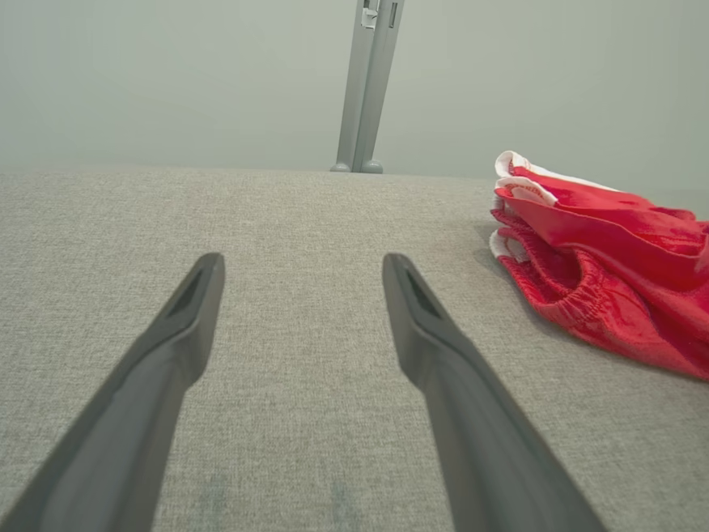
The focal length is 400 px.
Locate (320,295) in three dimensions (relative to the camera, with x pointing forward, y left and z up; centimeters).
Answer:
(23.9, 2.1, -1.8)

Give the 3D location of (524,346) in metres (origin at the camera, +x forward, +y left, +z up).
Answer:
(0.236, -0.092, -0.044)

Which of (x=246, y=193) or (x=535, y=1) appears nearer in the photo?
(x=246, y=193)

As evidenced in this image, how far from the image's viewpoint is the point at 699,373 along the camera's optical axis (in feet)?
0.77

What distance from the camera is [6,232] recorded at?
0.24 meters

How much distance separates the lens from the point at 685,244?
0.23 meters

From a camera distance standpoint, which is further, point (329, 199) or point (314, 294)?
point (329, 199)

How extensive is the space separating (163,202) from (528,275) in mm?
272

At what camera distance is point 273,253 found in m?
0.26

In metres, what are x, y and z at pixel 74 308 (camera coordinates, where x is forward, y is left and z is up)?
(0.199, 0.155, -0.025)

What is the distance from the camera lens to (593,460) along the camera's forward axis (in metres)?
0.19

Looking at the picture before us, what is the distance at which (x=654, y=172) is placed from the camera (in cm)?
89.3

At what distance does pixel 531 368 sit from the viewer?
0.740 feet

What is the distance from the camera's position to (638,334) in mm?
232

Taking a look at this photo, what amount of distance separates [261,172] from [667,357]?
331 millimetres

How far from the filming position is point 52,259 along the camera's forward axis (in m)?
0.22

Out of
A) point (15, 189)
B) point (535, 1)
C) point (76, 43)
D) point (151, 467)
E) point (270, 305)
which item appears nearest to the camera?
point (151, 467)

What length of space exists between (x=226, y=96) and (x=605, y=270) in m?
0.57

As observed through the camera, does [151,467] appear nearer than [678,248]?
Yes

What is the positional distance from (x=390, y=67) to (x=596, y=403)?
591 mm

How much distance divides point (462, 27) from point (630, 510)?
26.16 inches

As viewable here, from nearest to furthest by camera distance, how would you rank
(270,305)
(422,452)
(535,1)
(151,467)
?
1. (151,467)
2. (422,452)
3. (270,305)
4. (535,1)

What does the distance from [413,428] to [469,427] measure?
0.13 metres
